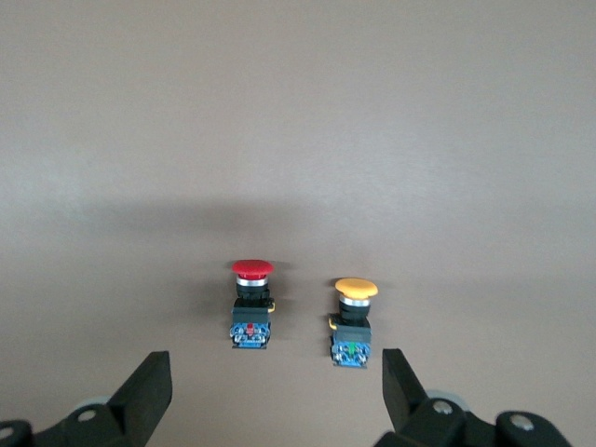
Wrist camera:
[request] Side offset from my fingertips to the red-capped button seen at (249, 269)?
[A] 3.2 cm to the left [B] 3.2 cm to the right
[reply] A
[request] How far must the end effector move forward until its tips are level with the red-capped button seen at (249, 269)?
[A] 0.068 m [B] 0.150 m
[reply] B
